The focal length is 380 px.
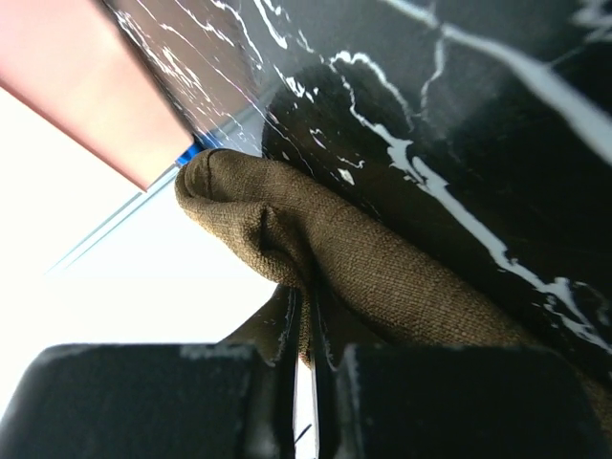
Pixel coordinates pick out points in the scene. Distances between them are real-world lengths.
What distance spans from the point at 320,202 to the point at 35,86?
23.7cm

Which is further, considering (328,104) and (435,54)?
(328,104)

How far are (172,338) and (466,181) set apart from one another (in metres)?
0.76

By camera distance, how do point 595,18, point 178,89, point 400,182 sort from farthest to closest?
1. point 178,89
2. point 400,182
3. point 595,18

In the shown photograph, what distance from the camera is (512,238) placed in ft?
0.21

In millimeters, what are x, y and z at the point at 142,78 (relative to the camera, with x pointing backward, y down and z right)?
(-305, -127, -138)

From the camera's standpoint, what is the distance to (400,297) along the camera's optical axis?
95mm

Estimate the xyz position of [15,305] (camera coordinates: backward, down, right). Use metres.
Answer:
(-0.741, 0.144, -0.589)

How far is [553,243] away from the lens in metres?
0.06

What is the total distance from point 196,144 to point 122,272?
43.3 cm

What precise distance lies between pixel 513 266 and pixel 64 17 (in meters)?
0.28

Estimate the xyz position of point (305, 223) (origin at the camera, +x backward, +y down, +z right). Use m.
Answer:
(-0.123, -0.003, -0.001)

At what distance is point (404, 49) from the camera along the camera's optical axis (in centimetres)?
5.2

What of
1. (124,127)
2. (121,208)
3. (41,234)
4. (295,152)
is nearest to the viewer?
(295,152)

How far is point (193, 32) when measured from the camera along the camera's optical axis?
129mm

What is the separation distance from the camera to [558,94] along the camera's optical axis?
0.04 m

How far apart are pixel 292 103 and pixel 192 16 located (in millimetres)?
48

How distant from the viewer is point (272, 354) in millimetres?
72

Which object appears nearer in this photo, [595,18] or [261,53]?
[595,18]

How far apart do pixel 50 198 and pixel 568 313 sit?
2.461ft

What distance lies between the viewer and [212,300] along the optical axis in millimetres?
743

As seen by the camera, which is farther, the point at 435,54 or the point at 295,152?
the point at 295,152

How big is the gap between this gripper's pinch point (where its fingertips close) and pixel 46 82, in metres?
0.23

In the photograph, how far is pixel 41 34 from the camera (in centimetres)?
22.4

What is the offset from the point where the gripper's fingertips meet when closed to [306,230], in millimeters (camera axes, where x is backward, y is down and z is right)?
(26, -20, 1)

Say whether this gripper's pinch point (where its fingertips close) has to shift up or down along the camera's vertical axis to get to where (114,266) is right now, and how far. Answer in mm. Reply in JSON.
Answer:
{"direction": "down", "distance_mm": 48}

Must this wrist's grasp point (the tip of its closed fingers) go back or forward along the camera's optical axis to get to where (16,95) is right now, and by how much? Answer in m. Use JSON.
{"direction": "forward", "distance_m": 0.090}
